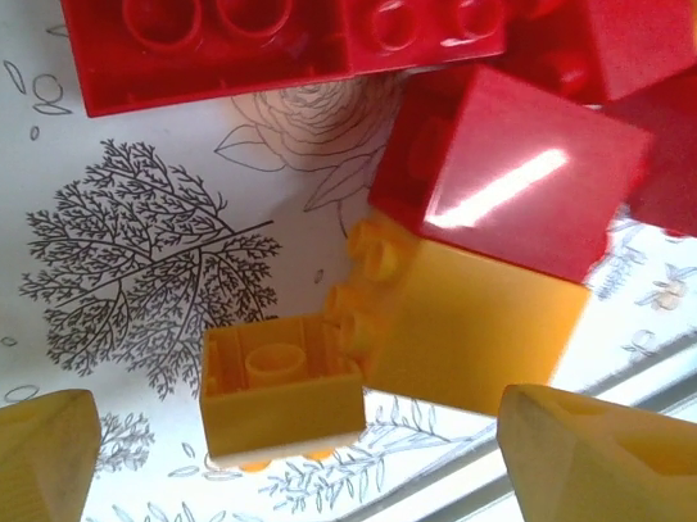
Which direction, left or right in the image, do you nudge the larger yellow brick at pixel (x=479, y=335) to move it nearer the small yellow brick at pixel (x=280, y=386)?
Left.

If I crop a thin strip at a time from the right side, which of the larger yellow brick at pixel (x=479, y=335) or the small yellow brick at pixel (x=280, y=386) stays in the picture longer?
The small yellow brick.

